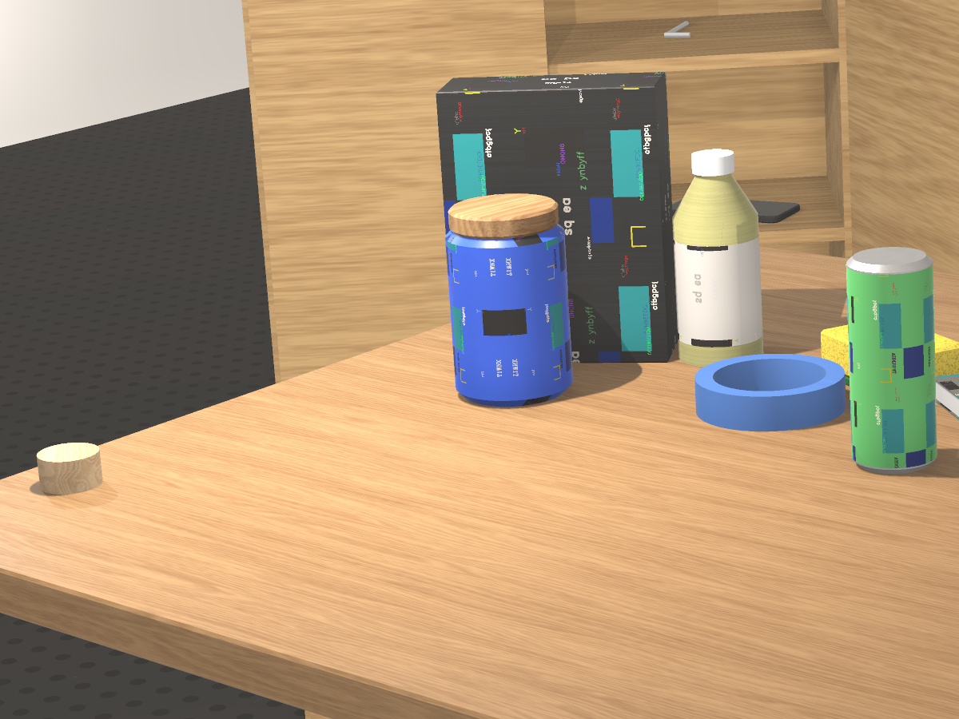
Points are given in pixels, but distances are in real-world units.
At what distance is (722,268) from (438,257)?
1238 millimetres

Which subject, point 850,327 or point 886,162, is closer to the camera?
point 850,327

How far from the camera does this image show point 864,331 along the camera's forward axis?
1710mm

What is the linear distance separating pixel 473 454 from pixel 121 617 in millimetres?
314

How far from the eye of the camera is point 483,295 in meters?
1.90

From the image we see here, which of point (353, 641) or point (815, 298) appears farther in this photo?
point (815, 298)

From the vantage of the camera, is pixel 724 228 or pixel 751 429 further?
pixel 724 228

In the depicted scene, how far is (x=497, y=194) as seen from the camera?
1.95m

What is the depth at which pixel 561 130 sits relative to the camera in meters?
1.97

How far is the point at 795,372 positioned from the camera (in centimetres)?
190.4

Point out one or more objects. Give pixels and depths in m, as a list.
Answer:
- cylinder (69,468): 1.795 m
- box (593,187): 1.974 m

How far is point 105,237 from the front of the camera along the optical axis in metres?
6.16

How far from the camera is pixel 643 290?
6.524 ft

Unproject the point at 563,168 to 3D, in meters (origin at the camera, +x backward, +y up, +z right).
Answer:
(-1.975, 0.136, 0.059)

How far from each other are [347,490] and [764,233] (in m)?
1.47

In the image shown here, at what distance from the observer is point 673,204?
129.57 inches

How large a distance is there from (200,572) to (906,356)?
0.45 m

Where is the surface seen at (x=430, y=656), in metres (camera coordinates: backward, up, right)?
(-1.492, -0.159, -0.026)
